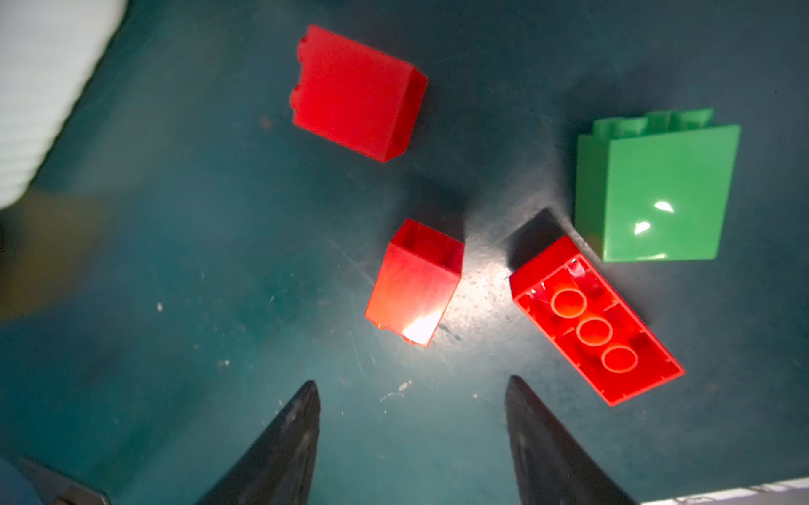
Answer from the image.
### To tow the small square green studded brick seen at column 655, row 162 toward the nearer side edge of the picture, do you pull it left?
No.

### In the camera image, which side of the small square green studded brick seen at column 655, row 162, right or left, is the one nearer the gripper?
Left.

